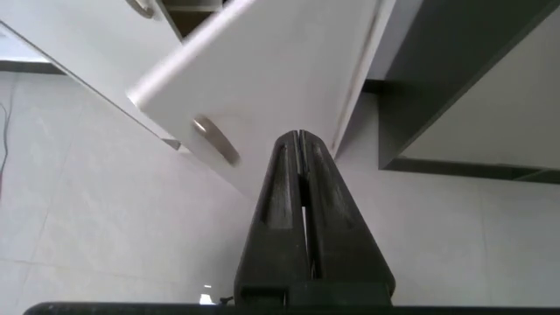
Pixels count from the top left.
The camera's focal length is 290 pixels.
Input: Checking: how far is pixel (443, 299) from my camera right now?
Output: Around 32 in.
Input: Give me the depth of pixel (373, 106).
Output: Around 40 in.
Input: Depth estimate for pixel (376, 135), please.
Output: Around 38 in.
